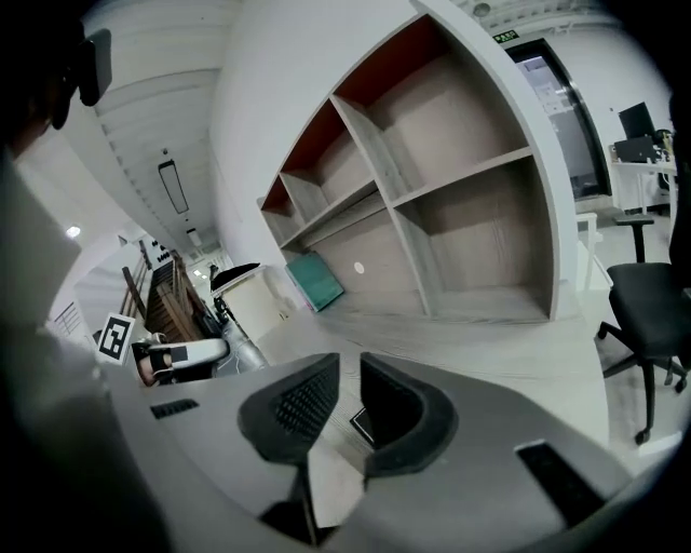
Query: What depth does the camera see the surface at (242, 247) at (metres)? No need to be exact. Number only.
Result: 1.97
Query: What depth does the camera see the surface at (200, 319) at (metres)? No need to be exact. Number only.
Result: 2.48
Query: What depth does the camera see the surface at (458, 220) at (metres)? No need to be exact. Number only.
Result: 0.32
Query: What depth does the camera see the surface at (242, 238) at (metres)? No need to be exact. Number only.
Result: 1.74
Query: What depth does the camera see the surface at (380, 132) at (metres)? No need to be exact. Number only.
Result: 0.32
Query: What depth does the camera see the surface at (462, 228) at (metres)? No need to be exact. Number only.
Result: 0.32
